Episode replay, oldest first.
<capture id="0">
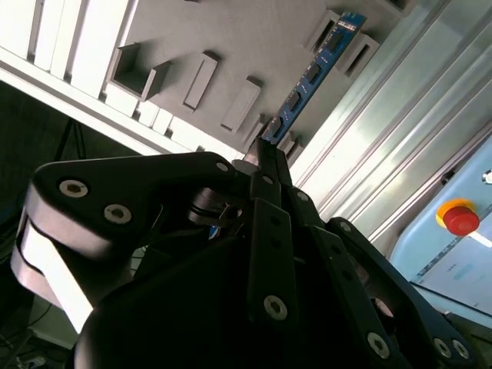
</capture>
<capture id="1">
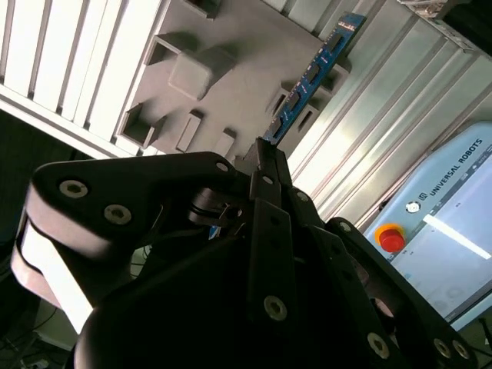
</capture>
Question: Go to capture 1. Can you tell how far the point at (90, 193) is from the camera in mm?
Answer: About 74 millimetres

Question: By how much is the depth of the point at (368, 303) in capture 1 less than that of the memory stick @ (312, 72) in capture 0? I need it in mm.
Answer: 84 millimetres

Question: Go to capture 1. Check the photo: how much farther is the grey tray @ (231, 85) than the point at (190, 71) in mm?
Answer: About 137 millimetres

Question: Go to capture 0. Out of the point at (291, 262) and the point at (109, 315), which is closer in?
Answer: The point at (109, 315)

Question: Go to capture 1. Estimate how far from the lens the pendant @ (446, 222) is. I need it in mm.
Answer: About 389 millimetres

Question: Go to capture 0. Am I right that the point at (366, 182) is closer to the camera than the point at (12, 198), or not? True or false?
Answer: True

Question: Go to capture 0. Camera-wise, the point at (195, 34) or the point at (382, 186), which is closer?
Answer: The point at (195, 34)

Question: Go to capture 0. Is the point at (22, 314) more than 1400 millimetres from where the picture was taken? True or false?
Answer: True

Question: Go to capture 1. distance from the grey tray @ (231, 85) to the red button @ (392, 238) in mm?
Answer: About 275 millimetres

